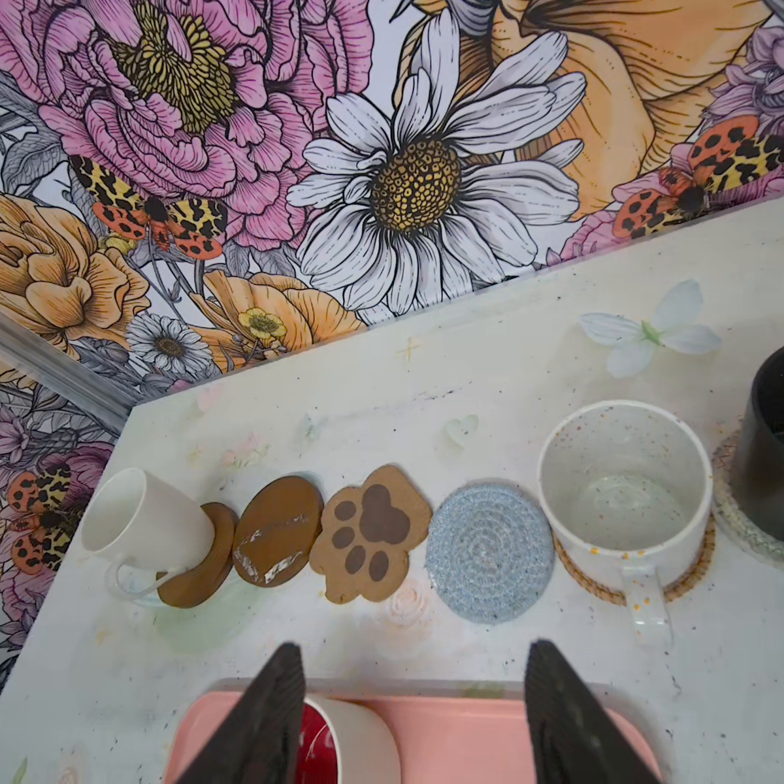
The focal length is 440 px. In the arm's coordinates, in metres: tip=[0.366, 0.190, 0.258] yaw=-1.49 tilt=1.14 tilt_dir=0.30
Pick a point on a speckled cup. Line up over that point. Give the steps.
Speckled cup: at (624, 489)
Spot straight below the gripper: (578, 721)
Error right in the image: about 0.064 m
Error up in the image: about 0.131 m
Image right, in the arm's axes = (cos(yaw), sin(yaw)) = (cos(-1.49), sin(-1.49)) = (0.081, -0.997)
Image up, in the arm's axes = (-sin(yaw), cos(yaw)) = (0.997, 0.081)
Move = error right * image right + error up * image up = 0.064 * (0.081, -0.997) + 0.131 * (0.997, 0.081) = (0.136, -0.053) m
New position = tip + move = (0.366, 0.190) + (0.136, -0.053) = (0.502, 0.137) m
Length of the move = sqrt(0.136^2 + (-0.053)^2) = 0.146 m
Lined up to begin with (within 0.02 m)? 0.146 >= 0.02, so no
